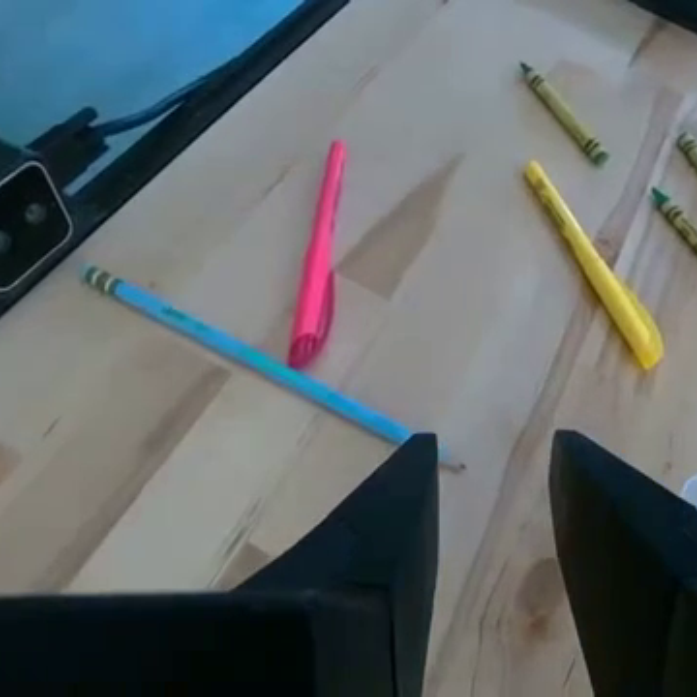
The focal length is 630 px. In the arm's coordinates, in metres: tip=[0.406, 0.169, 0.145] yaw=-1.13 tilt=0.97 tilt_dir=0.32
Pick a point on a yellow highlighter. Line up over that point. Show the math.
Yellow highlighter: pixel (628, 312)
Spot straight below the gripper: (389, 629)
Error right in the image ≈ 0.113 m
Error up in the image ≈ 0.150 m
Image right, in the arm's axes = (cos(yaw), sin(yaw)) = (cos(-1.13), sin(-1.13)) = (0.427, -0.904)
Image up, in the arm's axes = (-sin(yaw), cos(yaw)) = (0.904, 0.427)
Move = error right * image right + error up * image up = 0.113 * (0.427, -0.904) + 0.150 * (0.904, 0.427) = (0.184, -0.038) m
Target = tip + move = (0.406, 0.169) + (0.184, -0.038) = (0.590, 0.131) m
Length of the move = sqrt(0.184^2 + (-0.038)^2) = 0.188 m
Lined up before moving (within 0.02 m)? 0.188 >= 0.02, so no
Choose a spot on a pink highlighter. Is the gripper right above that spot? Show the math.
Pink highlighter: pixel (314, 306)
Spot straight below the gripper: (389, 629)
Error right in the image ≈ -0.041 m
Error up in the image ≈ 0.130 m
Image right, in the arm's axes = (cos(yaw), sin(yaw)) = (cos(-1.13), sin(-1.13)) = (0.427, -0.904)
Image up, in the arm's axes = (-sin(yaw), cos(yaw)) = (0.904, 0.427)
Move = error right * image right + error up * image up = -0.041 * (0.427, -0.904) + 0.130 * (0.904, 0.427) = (0.100, 0.093) m
Target = tip + move = (0.406, 0.169) + (0.100, 0.093) = (0.506, 0.262) m
Length of the move = sqrt(0.100^2 + 0.093^2) = 0.137 m
Lined up (within 0.02 m)? 0.137 >= 0.02, so no
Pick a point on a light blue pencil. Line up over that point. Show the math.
Light blue pencil: pixel (99, 279)
Spot straight below the gripper: (389, 629)
Error right in the image ≈ -0.137 m
Error up in the image ≈ 0.136 m
Image right, in the arm's axes = (cos(yaw), sin(yaw)) = (cos(-1.13), sin(-1.13)) = (0.427, -0.904)
Image up, in the arm's axes = (-sin(yaw), cos(yaw)) = (0.904, 0.427)
Move = error right * image right + error up * image up = -0.137 * (0.427, -0.904) + 0.136 * (0.904, 0.427) = (0.064, 0.182) m
Target = tip + move = (0.406, 0.169) + (0.064, 0.182) = (0.470, 0.351) m
Length of the move = sqrt(0.064^2 + 0.182^2) = 0.193 m
Lined up before moving (within 0.02 m)? 0.193 >= 0.02, so no
